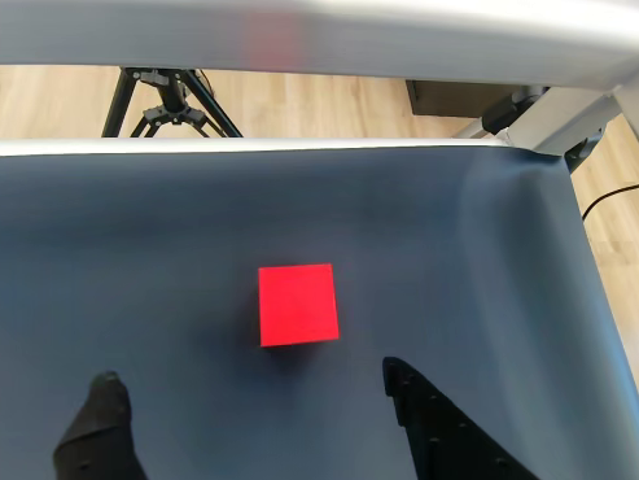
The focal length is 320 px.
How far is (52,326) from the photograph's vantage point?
0.162m

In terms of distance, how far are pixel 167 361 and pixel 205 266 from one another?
5.2 centimetres

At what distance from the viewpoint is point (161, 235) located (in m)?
0.180

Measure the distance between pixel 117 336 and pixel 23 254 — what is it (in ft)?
0.213

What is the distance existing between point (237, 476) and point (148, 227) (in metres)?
0.137

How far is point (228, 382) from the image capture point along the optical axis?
0.550 feet

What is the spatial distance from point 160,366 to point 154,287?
0.134ft

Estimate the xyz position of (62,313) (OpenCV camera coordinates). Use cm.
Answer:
(-13.0, 3.7, 16.3)

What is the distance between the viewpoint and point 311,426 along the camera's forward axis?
0.169m

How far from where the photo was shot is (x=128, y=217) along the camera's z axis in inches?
7.04

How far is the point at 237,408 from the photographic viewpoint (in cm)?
16.5

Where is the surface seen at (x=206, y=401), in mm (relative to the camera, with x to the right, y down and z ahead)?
(-58, 83, 164)

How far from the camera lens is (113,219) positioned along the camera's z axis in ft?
0.581

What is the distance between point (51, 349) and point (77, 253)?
49 mm

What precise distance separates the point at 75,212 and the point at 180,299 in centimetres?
7.4

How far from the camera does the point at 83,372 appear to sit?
0.521 ft

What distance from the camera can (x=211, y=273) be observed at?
0.588ft

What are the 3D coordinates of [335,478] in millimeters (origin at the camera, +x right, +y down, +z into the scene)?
(8, 124, 165)
